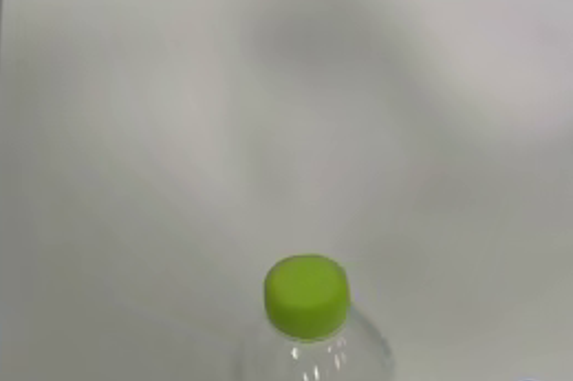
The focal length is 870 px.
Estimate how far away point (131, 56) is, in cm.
82.4
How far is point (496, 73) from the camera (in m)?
0.726
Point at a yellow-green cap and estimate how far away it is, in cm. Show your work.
Position in the image: (303, 296)
Edge pixels: (265, 298), (349, 298)
Size in the image = 349 - 265 = 84 px
Real size ≈ 3.0 cm
Depth = focal length · real size / size in the image = 870 · 3.0 / 84 = 31.1 cm
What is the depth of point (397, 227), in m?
0.608
